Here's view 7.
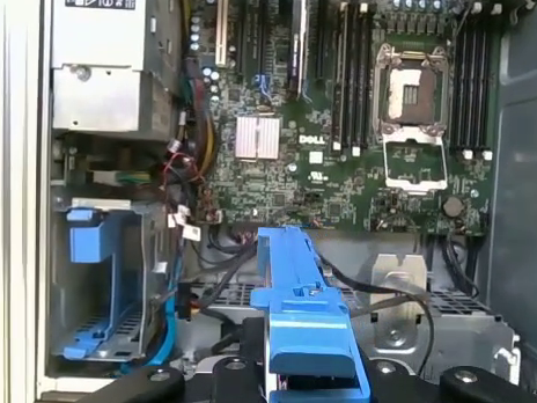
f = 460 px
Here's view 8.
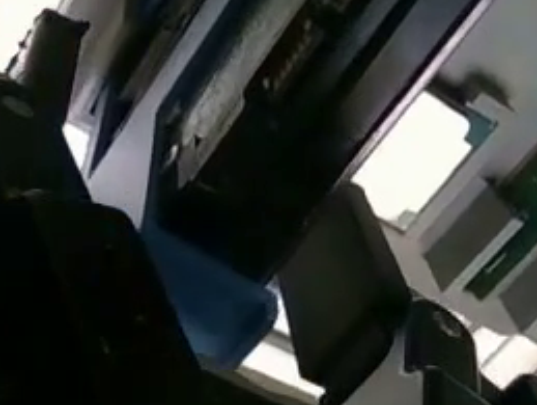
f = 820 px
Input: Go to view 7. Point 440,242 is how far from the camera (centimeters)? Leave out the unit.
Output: 51.2
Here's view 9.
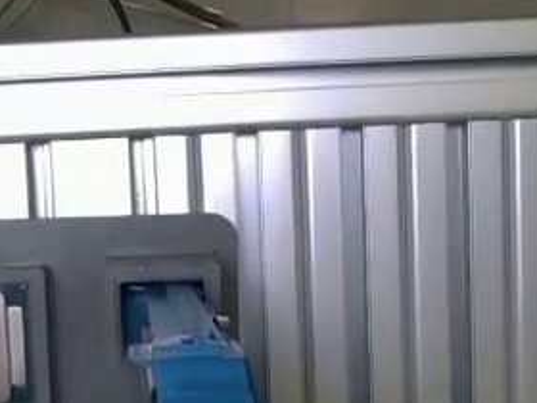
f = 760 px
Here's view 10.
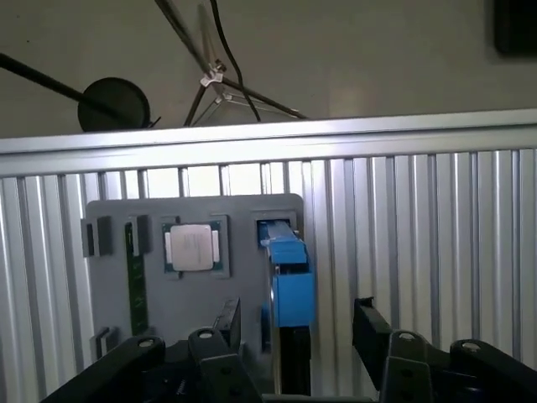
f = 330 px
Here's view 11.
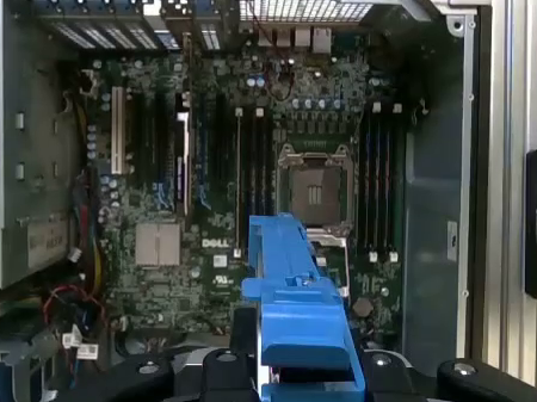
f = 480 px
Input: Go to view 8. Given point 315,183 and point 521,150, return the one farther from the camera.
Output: point 521,150
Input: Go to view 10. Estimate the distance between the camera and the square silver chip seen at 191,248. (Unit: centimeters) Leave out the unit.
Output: 29.7
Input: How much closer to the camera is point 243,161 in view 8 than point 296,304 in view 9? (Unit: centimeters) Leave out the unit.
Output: 18.8
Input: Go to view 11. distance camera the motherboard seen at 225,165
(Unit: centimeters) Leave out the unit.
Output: 48.0
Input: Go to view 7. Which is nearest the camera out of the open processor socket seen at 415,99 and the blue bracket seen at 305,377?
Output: blue bracket
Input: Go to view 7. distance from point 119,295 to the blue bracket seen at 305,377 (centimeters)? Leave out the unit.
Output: 33.3
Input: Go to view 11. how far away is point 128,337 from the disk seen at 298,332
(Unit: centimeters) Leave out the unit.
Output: 43.2
